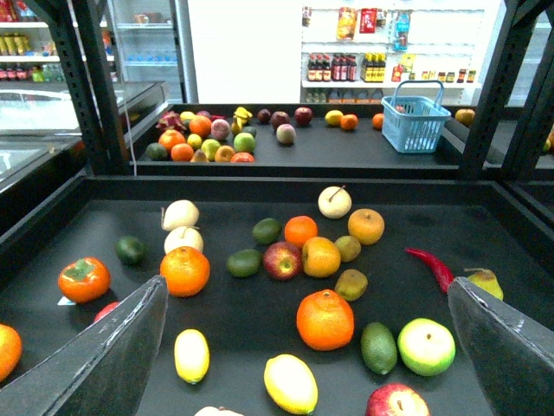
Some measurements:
Query: How far is the lemon at pixel (289, 380) from the end effector fingertips? Answer in a sentence.
Result: Distance is 44.9 cm.
